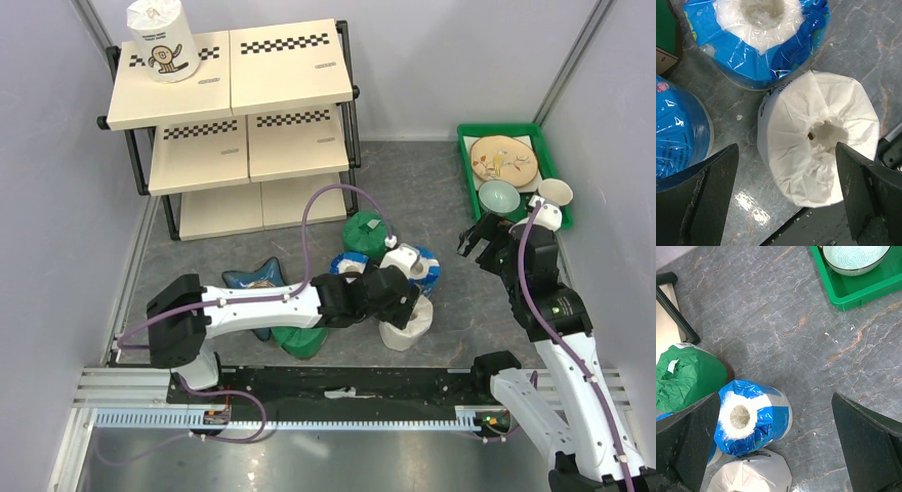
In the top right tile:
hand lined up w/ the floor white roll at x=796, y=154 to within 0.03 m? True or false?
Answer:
true
